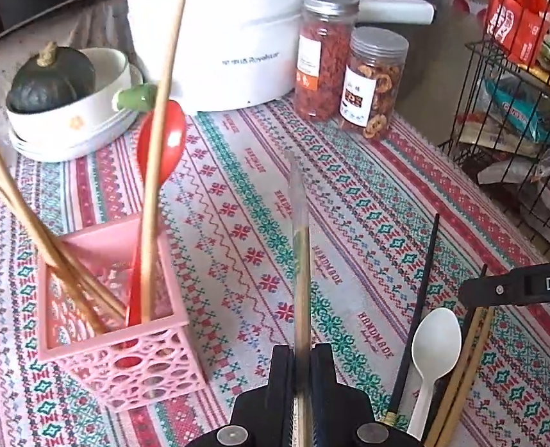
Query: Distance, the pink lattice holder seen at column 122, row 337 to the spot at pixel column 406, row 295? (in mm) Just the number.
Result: 223
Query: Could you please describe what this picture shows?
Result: A black gripper holds a thin stick over a table with a patterned cloth, where there are utensils, a holder, a pot, jars and a bowl.
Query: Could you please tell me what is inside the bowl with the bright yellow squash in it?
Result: The squash in the bowl is actually dark green, not bright yellow.
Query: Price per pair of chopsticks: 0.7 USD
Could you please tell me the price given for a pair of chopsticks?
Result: The price given is 0.7 USD per pair.
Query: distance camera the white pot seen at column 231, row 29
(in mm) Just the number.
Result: 372
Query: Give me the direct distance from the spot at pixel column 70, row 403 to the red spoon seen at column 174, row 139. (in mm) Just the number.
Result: 197
